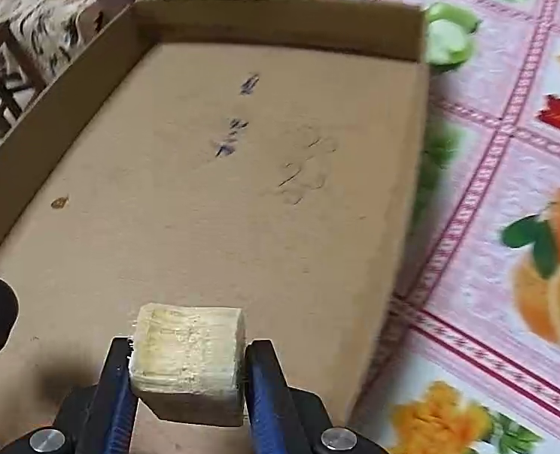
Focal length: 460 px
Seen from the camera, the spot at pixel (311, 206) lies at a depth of 20.9 cm.
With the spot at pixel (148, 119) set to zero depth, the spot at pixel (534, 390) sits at -11.6 cm.
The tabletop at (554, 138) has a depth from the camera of 21.6 cm.
